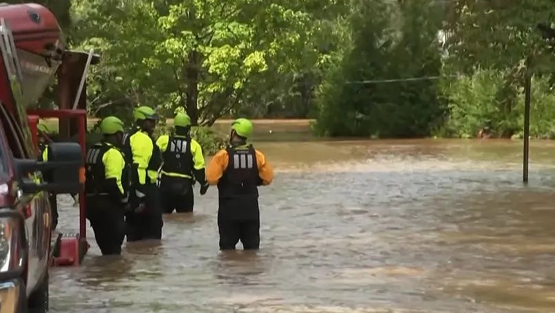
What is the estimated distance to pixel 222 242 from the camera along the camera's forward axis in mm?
15283

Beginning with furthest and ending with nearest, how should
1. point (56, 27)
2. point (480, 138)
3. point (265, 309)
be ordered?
1. point (480, 138)
2. point (56, 27)
3. point (265, 309)

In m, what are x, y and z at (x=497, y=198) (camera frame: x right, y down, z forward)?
(4.08, 0.79, 23.34)

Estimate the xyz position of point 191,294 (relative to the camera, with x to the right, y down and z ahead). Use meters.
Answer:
(-0.83, 1.32, 11.99)

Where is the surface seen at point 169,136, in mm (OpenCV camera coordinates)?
(-1615, -292, 18609)

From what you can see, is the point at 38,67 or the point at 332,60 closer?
the point at 38,67

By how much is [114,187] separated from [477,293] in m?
4.48

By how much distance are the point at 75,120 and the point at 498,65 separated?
1247cm

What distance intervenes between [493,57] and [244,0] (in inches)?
932

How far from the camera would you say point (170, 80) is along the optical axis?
4872 centimetres

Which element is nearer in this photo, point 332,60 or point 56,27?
point 56,27

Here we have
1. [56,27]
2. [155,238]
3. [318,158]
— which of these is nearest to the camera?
[56,27]

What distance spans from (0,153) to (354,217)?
1207 centimetres

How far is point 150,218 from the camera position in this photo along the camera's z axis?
16.4 m

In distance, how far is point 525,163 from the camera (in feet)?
90.9

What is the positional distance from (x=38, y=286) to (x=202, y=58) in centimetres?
4030

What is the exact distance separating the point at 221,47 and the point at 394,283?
3530 centimetres

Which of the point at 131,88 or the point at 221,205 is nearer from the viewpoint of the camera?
the point at 221,205

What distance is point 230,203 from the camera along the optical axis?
1478cm

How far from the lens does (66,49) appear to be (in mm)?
14750

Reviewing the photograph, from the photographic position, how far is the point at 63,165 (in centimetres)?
787

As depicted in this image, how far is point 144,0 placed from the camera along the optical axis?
47849 millimetres

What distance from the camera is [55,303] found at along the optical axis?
11.4 meters
